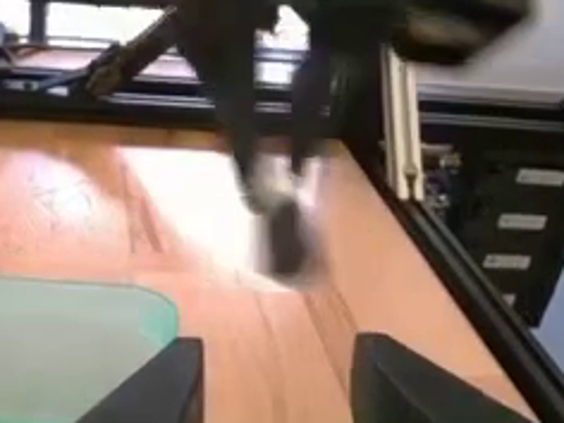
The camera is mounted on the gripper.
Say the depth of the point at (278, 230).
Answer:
287 mm.
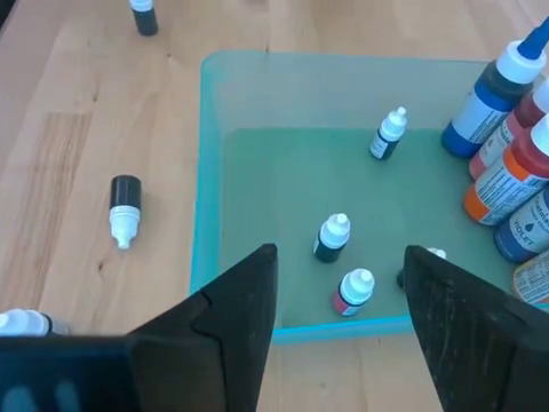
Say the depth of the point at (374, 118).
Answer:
311 mm.
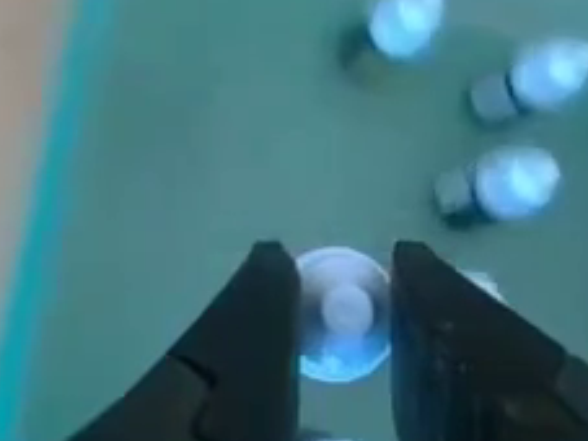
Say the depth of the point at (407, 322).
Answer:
90 mm.
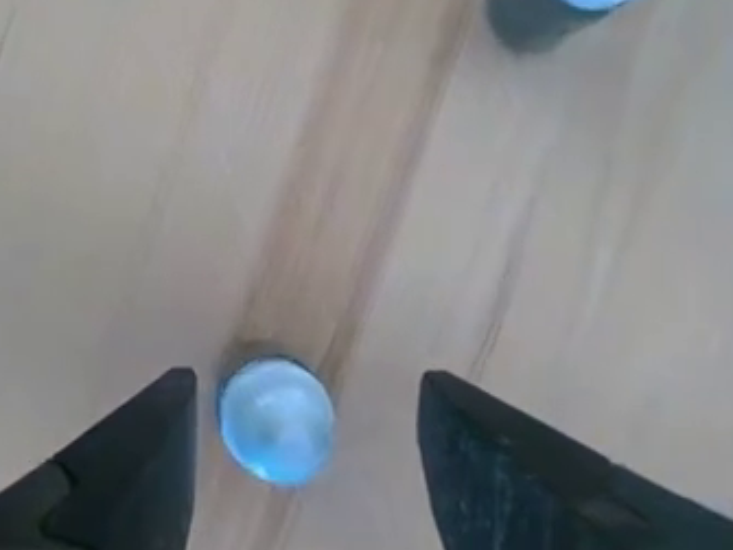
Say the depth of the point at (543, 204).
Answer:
150 mm.
